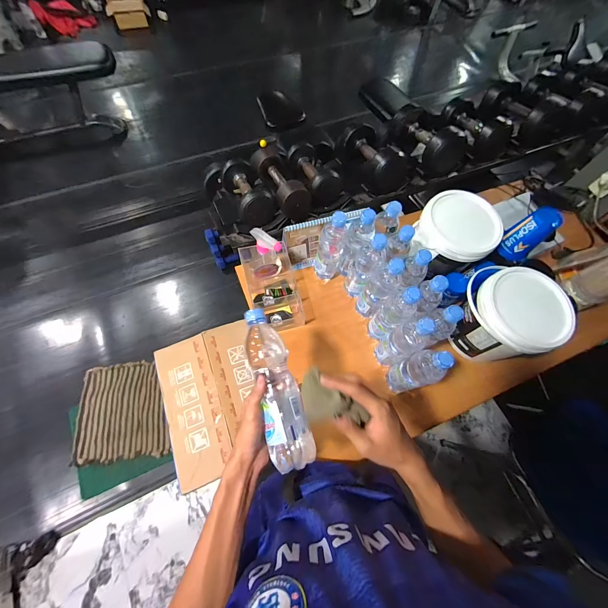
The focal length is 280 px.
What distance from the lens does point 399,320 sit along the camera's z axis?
65.4 cm

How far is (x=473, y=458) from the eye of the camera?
4.703ft

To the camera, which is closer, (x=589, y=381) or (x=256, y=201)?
(x=256, y=201)

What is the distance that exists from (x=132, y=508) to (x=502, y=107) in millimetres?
2325

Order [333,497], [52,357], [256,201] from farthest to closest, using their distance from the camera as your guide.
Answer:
[52,357], [256,201], [333,497]

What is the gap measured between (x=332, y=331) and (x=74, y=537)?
4.835 feet

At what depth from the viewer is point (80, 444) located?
1340 millimetres

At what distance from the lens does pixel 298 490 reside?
19.10 inches

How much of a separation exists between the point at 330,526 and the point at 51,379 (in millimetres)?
1765

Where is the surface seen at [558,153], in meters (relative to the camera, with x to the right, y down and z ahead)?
(1.735, -1.026, 1.927)

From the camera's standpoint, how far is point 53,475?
4.430ft

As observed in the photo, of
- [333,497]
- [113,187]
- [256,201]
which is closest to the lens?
[333,497]

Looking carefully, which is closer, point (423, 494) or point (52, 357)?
point (423, 494)

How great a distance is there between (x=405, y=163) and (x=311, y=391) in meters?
0.86

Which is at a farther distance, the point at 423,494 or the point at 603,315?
the point at 603,315

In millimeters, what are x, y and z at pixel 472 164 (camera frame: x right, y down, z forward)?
(636, -529, 1070)

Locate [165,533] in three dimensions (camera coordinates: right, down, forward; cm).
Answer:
(-61.1, 101.1, 124.6)

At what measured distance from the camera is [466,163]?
1062 mm

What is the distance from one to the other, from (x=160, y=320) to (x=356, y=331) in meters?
1.35

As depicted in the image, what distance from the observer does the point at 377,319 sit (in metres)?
0.70

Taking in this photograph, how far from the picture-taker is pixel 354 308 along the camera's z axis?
2.648 ft

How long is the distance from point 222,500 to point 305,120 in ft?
6.74

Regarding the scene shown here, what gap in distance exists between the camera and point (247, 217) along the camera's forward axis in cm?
79.6
